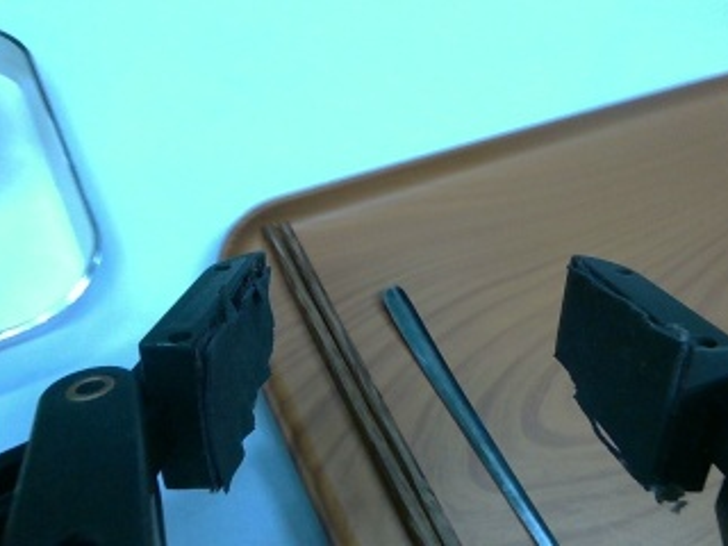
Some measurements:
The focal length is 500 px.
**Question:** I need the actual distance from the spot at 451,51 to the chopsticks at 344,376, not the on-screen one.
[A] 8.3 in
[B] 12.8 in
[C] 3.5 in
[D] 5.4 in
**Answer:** A

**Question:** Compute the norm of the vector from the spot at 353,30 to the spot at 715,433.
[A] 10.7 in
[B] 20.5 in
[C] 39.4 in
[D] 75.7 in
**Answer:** A

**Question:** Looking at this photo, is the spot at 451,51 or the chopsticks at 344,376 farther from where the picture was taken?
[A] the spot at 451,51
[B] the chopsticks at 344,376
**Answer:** A

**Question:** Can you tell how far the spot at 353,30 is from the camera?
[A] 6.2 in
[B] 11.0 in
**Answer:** B

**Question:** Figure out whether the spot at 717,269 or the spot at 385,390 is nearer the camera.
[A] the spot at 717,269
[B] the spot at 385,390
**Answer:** B

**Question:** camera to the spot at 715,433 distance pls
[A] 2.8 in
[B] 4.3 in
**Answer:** A

